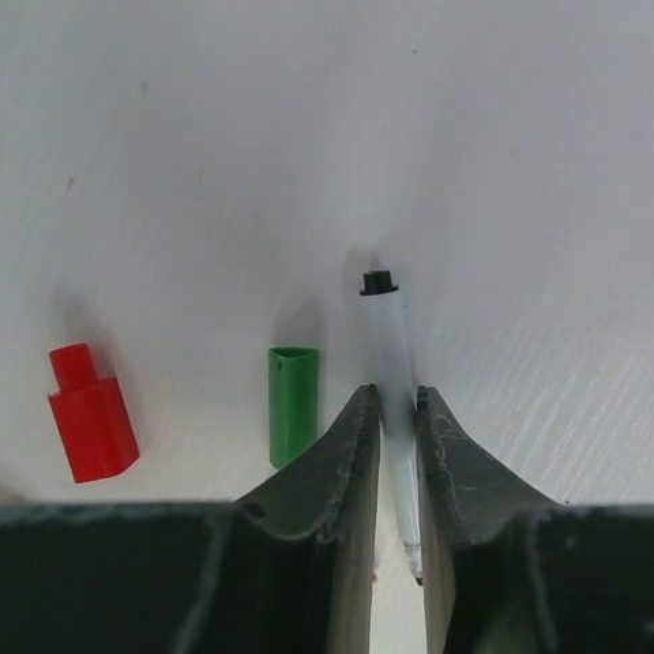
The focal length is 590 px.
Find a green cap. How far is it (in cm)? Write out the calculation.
Location: (293, 361)
Edges: (270, 408), (318, 408)
Size in the image = 318 - 270 = 48 px
Actual size: about 1.2 cm
Distance from the camera = focal length * actual size / size in the image = 590 * 1.2 / 48 = 14.8 cm
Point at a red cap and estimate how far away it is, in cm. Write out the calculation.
Location: (89, 409)
Edges: (69, 347), (109, 476)
Size in the image = sqrt((109 - 69)^2 + (476 - 347)^2) = 135 px
Actual size: about 3.4 cm
Distance from the camera = focal length * actual size / size in the image = 590 * 3.4 / 135 = 14.9 cm
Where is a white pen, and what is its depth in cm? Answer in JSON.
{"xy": [390, 368], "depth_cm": 14.8}
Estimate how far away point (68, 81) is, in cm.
13.9
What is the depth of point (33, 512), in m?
0.04
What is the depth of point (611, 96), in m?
0.14
